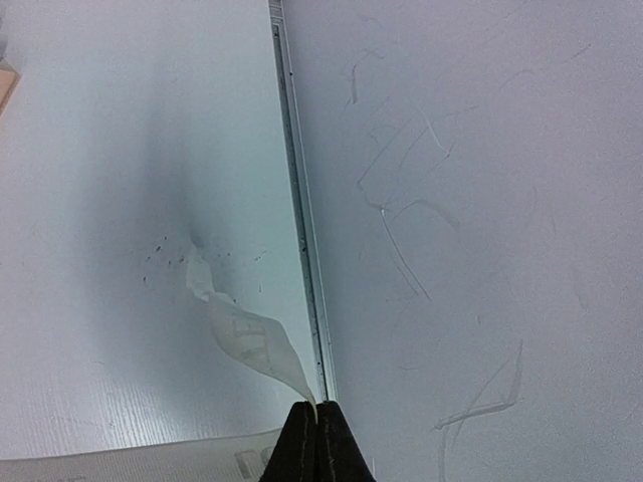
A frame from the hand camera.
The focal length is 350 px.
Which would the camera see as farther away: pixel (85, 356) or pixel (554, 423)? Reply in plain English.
Pixel (85, 356), it's more distant.
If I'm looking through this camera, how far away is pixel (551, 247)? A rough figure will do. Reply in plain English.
Approximately 0.18 m.
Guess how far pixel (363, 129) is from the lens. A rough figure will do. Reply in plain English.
Somewhere near 0.33 m.
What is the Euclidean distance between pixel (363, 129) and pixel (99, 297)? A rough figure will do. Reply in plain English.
Just about 0.31 m.
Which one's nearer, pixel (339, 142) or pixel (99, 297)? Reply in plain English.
Looks like pixel (99, 297).
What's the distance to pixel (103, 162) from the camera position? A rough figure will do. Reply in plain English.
It's roughly 0.31 m from the lens.
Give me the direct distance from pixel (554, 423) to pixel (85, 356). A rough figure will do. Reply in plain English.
0.38 m
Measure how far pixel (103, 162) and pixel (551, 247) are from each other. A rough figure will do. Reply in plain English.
They're about 0.39 m apart.
